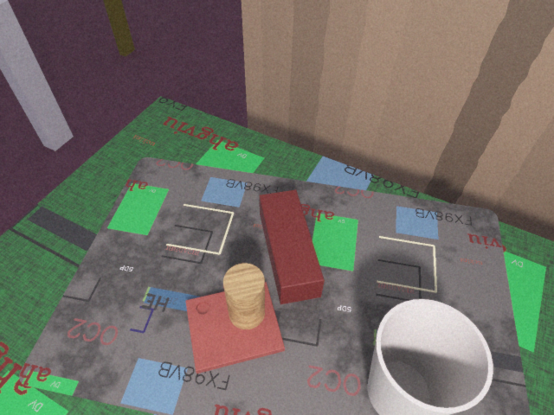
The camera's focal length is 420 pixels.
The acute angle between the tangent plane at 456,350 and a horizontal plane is 83°.
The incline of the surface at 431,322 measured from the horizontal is 83°.
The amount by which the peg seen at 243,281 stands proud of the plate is 6 cm.
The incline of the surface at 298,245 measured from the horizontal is 0°.
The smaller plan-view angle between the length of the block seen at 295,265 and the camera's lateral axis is 78°.
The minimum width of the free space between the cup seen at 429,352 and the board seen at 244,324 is 8 cm.
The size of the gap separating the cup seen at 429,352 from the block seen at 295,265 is 8 cm.
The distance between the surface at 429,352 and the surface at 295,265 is 14 cm.
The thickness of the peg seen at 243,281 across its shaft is 3 cm.
